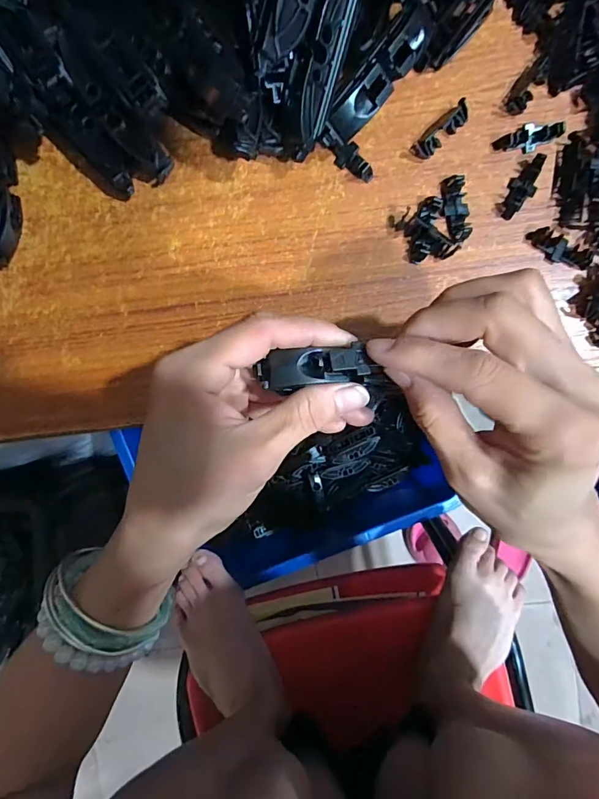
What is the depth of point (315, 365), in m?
0.171
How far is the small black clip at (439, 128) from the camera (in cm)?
22.9
